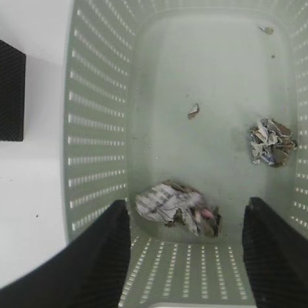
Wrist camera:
<question>For alignment with the basket at (97, 128), would you move the gripper left or right?</question>
<answer>Left, that's it.</answer>
<question>In the approach direction, what's the distance between the fingertips and the basket at (97, 128)? Measure in mm.</question>
<answer>85 mm along the approach axis.</answer>
